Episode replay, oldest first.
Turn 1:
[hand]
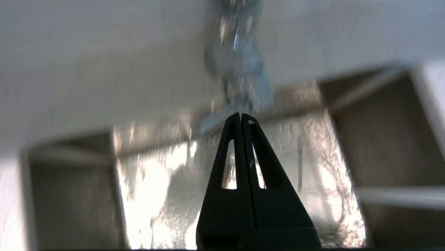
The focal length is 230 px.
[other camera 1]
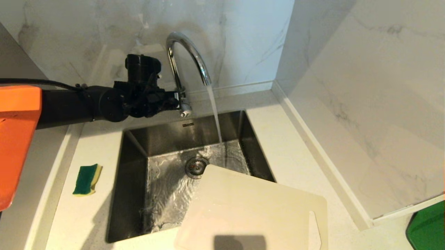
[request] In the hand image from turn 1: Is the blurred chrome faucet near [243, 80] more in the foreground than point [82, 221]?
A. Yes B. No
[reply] A. Yes
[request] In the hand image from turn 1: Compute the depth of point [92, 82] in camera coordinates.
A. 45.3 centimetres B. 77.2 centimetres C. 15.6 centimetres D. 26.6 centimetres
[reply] D. 26.6 centimetres
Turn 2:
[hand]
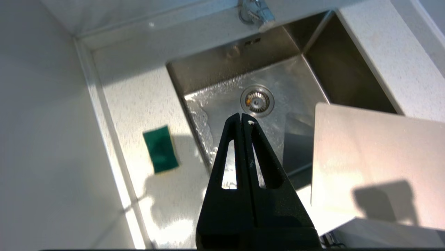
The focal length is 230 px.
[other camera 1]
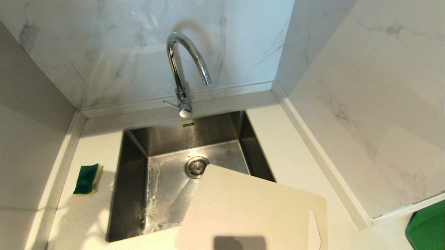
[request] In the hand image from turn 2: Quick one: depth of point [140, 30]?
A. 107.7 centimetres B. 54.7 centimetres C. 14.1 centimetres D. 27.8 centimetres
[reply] B. 54.7 centimetres
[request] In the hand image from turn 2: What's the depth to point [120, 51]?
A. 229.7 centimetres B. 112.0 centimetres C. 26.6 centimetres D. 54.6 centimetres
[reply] D. 54.6 centimetres
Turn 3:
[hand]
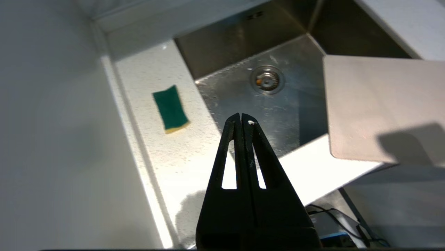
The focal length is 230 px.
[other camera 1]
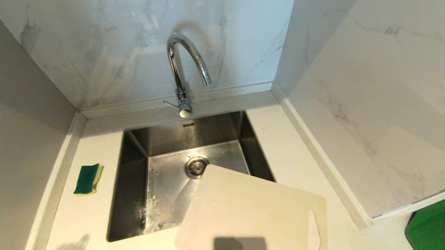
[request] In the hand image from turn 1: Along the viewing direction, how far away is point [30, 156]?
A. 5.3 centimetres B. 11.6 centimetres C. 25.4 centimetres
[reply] C. 25.4 centimetres
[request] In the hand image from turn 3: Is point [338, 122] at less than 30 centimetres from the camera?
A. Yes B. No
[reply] B. No
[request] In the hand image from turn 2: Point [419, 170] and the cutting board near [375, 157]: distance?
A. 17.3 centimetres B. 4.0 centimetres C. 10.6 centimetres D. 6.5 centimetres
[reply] C. 10.6 centimetres
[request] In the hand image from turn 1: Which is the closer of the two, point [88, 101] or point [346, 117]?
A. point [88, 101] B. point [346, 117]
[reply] A. point [88, 101]
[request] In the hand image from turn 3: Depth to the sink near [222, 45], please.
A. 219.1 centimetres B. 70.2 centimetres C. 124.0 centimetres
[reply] B. 70.2 centimetres
